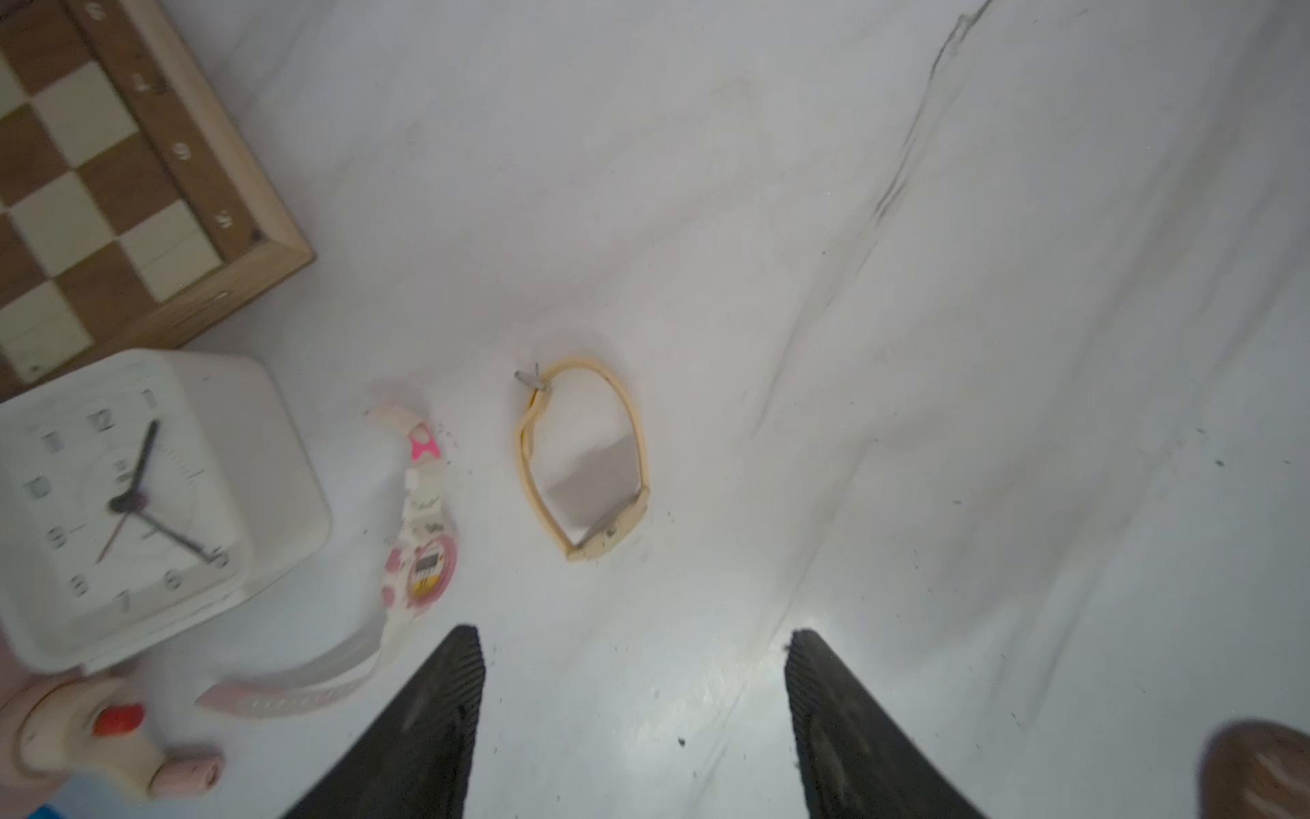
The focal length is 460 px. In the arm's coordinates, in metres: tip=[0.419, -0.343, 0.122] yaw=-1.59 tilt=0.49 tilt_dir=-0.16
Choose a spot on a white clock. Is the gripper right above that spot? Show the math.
White clock: pixel (141, 497)
Spot straight below the gripper: (632, 530)
Gap right in the picture ≈ -0.166 m
Gap up in the picture ≈ 0.020 m
Picture right, in the arm's axes = (cos(yaw), sin(yaw)) = (cos(-1.59), sin(-1.59)) = (-0.019, -1.000)
Picture up, in the arm's axes = (-sin(yaw), cos(yaw)) = (1.000, -0.019)
Move = gap right × picture right + gap up × picture up = -0.166 × (-0.019, -1.000) + 0.020 × (1.000, -0.019) = (0.023, 0.166) m
Target = tip + move = (0.419, -0.343) + (0.023, 0.166) = (0.442, -0.177) m
Distance to move = √(0.023² + 0.166²) = 0.168 m
Lined up (within 0.02 m)? 0.168 ≥ 0.02, so no
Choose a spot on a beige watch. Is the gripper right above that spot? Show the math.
Beige watch: pixel (603, 537)
Spot straight below the gripper: (632, 530)
Gap right in the picture ≈ -0.012 m
Gap up in the picture ≈ -0.002 m
Picture right, in the arm's axes = (cos(yaw), sin(yaw)) = (cos(-1.59), sin(-1.59)) = (-0.019, -1.000)
Picture up, in the arm's axes = (-sin(yaw), cos(yaw)) = (1.000, -0.019)
Move = gap right × picture right + gap up × picture up = -0.012 × (-0.019, -1.000) + (-0.002) × (1.000, -0.019) = (-0.002, 0.012) m
Target = tip + move = (0.419, -0.343) + (-0.002, 0.012) = (0.417, -0.331) m
Distance to move = √((-0.002)² + 0.012²) = 0.012 m
Lined up (within 0.02 m)? 0.012 < 0.02, so yes
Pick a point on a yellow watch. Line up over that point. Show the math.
Yellow watch: pixel (589, 461)
Spot straight below the gripper: (632, 530)
Gap right in the picture ≈ -0.018 m
Gap up in the picture ≈ 0.027 m
Picture right, in the arm's axes = (cos(yaw), sin(yaw)) = (cos(-1.59), sin(-1.59)) = (-0.019, -1.000)
Picture up, in the arm's axes = (-sin(yaw), cos(yaw)) = (1.000, -0.019)
Move = gap right × picture right + gap up × picture up = -0.018 × (-0.019, -1.000) + 0.027 × (1.000, -0.019) = (0.027, 0.017) m
Target = tip + move = (0.419, -0.343) + (0.027, 0.017) = (0.446, -0.326) m
Distance to move = √(0.027² + 0.017²) = 0.032 m
Lined up before moving (within 0.02 m)? 0.032 ≥ 0.02, so no
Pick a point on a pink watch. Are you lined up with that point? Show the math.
Pink watch: pixel (424, 567)
Spot straight below the gripper: (632, 530)
Gap right in the picture ≈ -0.081 m
Gap up in the picture ≈ -0.010 m
Picture right, in the arm's axes = (cos(yaw), sin(yaw)) = (cos(-1.59), sin(-1.59)) = (-0.019, -1.000)
Picture up, in the arm's axes = (-sin(yaw), cos(yaw)) = (1.000, -0.019)
Move = gap right × picture right + gap up × picture up = -0.081 × (-0.019, -1.000) + (-0.010) × (1.000, -0.019) = (-0.008, 0.081) m
Target = tip + move = (0.419, -0.343) + (-0.008, 0.081) = (0.411, -0.262) m
Distance to move = √((-0.008)² + 0.081²) = 0.081 m
Lined up (within 0.02 m)? 0.081 ≥ 0.02, so no
